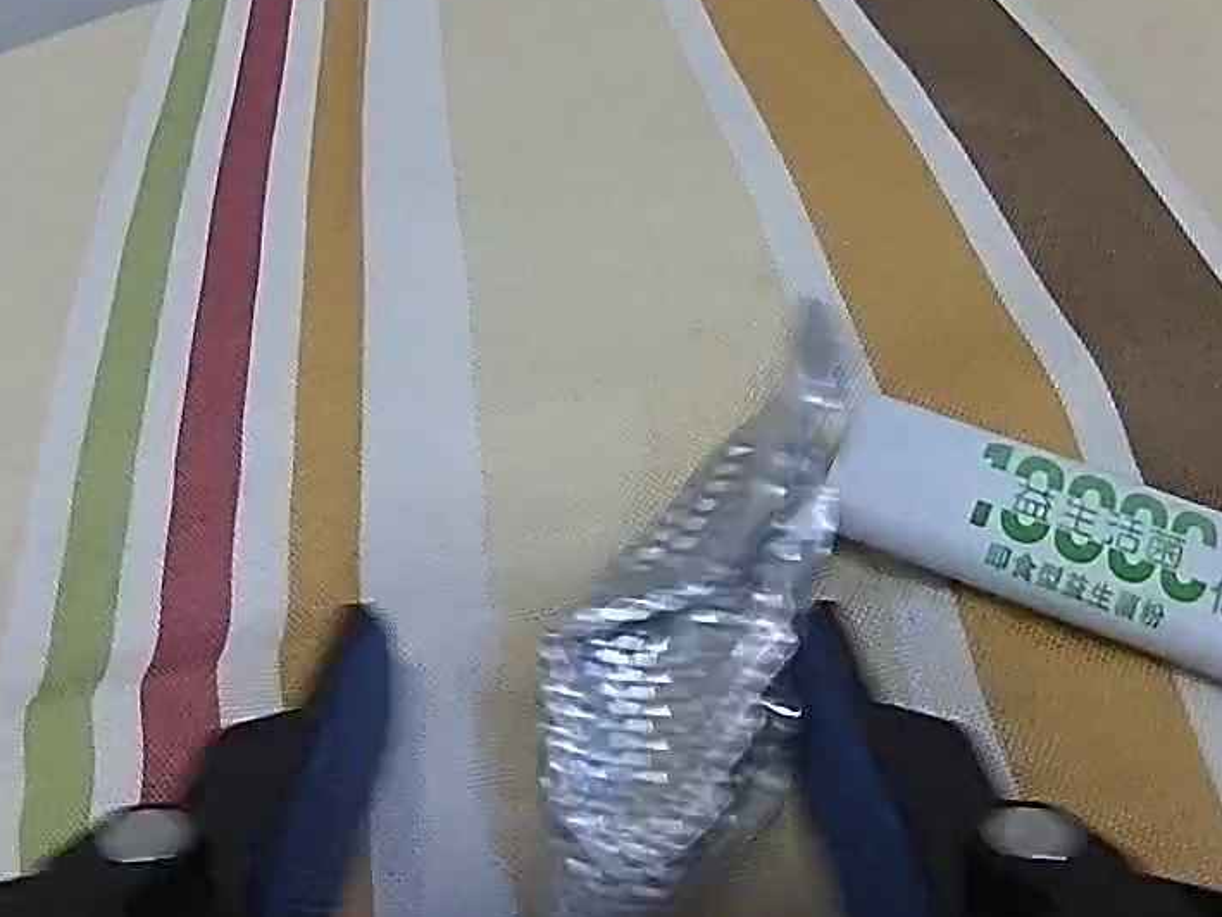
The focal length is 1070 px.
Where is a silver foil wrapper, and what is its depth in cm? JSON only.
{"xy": [662, 723], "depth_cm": 11.0}
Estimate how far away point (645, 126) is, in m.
0.196
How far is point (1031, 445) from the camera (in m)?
0.128
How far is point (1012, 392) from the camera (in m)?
0.144
